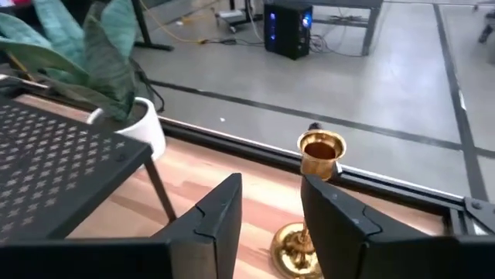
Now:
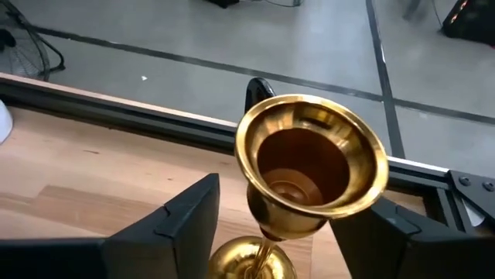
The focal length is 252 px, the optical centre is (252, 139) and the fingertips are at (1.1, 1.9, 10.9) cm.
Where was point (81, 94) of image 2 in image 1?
[195, 127]
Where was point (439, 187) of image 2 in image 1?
[453, 208]
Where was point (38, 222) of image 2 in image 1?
[184, 200]
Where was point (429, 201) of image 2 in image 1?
[447, 219]
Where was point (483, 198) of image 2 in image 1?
[491, 219]
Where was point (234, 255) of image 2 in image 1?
[289, 231]
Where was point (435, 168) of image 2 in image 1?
[455, 195]
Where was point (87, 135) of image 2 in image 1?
[205, 154]
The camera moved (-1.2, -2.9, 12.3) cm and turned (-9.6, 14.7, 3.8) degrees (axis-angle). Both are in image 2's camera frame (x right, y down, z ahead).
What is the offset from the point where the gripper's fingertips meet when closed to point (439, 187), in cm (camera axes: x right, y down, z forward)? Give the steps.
Same point in image 1: (453, 208)
Lens distortion: small
Without the rotation = (453, 208) rotated by (9.6, -14.7, -3.8) degrees = (362, 148)
Disparity in x = 362 − 439 = -77 px
Pixels from centre = 362 − 252 = 110 px
Depth = (focal length × move right − pixels from centre × move ahead) / disparity = (252 × (-1.2) − 110 × 12.3) / (-77) = (-302.4 − 1353) / (-77) = -1655.4 / (-77) = 21.5 cm
Right of the camera ≈ 16.3 cm
Down from the camera ≈ 4.2 cm
From the fingertips = (right, down, depth) − fingertips = (16.3, 4.2, 21.5) − (1.1, 1.9, 10.9) = (15.2, 2.3, 10.6) cm
Is that point where the fingertips would close? no
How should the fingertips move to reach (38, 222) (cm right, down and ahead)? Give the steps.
Same point in image 1: (184, 200)
Lens distortion: small
Without the rotation = (184, 200) rotated by (9.6, -14.7, -3.8) degrees = (114, 168)
Disparity in x = 114 − 38 = 76 px
Pixels from centre = 114 − 252 = -138 px
Depth = (focal length × move right − pixels from centre × move ahead) / disparity = (252 × (-1.2) − (-138) × 12.3) / 76 = (-302.4 − (-1697.4)) / 76 = 1395 / 76 = 18.4 cm
Right of the camera ≈ -15.9 cm
Down from the camera ≈ 6.2 cm
From the fingertips = (right, down, depth) − fingertips = (-15.9, 6.2, 18.4) − (1.1, 1.9, 10.9) = (-17.0, 4.3, 7.5) cm
Is that point where the fingertips would close? no
